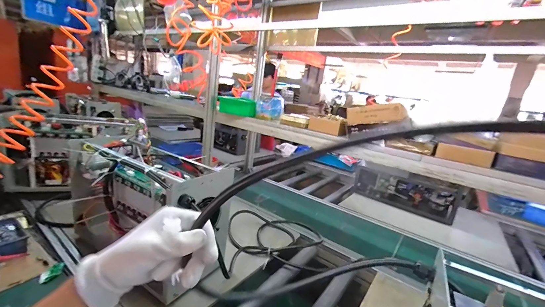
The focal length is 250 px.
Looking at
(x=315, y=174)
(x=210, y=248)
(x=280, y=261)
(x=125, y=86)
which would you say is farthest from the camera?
(x=125, y=86)

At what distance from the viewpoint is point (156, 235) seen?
25.9cm

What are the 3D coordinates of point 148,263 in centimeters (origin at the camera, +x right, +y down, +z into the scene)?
(-12.7, 11.2, 25.5)

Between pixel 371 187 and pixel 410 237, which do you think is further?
pixel 371 187

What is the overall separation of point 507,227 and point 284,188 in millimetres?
1299

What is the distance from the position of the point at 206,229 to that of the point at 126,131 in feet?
3.709

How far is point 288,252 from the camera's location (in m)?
0.889

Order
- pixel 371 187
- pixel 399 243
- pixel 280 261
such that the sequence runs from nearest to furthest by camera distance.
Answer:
pixel 280 261
pixel 399 243
pixel 371 187

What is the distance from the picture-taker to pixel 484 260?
39.85 inches

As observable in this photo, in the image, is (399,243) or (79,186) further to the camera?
(399,243)

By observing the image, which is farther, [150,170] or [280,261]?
[280,261]

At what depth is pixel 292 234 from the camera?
3.243 ft

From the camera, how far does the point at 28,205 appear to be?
3.325ft

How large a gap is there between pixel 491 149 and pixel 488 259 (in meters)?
0.626

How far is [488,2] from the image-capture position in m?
1.166

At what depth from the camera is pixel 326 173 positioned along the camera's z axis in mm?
1990

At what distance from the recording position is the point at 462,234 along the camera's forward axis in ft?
3.925

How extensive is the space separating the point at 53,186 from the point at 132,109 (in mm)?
1387

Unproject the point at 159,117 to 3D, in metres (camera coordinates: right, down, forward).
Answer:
(-1.174, -0.375, 2.585)

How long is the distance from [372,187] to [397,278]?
2.563 ft

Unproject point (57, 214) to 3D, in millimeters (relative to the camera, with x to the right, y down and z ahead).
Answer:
(-861, 246, 998)

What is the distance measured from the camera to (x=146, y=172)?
23.71 inches

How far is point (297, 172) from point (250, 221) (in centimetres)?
107.0
